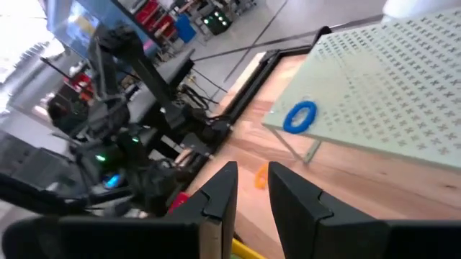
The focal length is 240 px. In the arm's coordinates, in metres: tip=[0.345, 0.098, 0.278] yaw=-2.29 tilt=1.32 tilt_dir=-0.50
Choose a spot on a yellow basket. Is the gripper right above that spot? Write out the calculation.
Yellow basket: pixel (240, 248)
Where the gripper would land: below the image
Error right in the image ~ -0.194 m
Error up in the image ~ 0.096 m
Image right, in the arm's axes = (cos(yaw), sin(yaw)) = (cos(-2.29), sin(-2.29)) = (-0.659, -0.752)
Image up, in the arm's axes = (-sin(yaw), cos(yaw)) = (0.752, -0.659)
Move = error right * image right + error up * image up = -0.194 * (-0.659, -0.752) + 0.096 * (0.752, -0.659) = (0.200, 0.083) m
Target = tip + move = (0.345, 0.098) + (0.200, 0.083) = (0.545, 0.181) m
Length of the move = sqrt(0.200**2 + 0.083**2) = 0.217 m
Lined up (within 0.02 m)? 0.217 >= 0.02, so no
